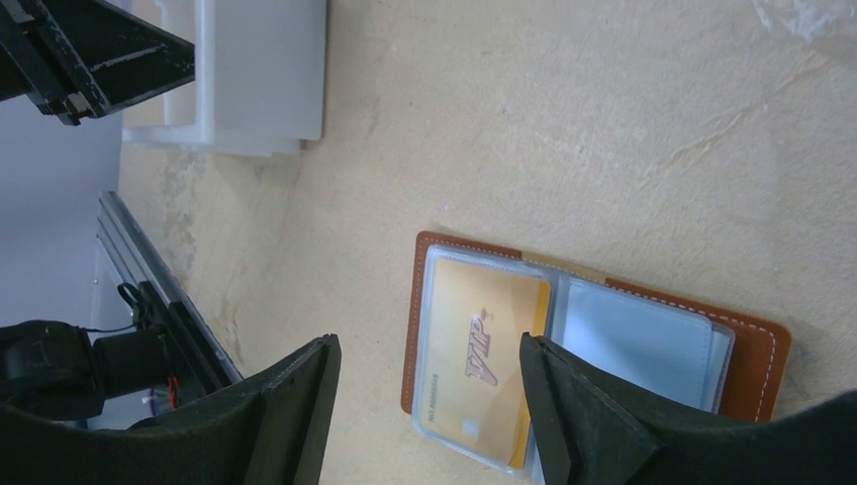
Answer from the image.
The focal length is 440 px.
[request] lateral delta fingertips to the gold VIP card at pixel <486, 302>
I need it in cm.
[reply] Right by 2.3cm.
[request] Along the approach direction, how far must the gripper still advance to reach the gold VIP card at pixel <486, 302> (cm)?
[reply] 3.0cm.
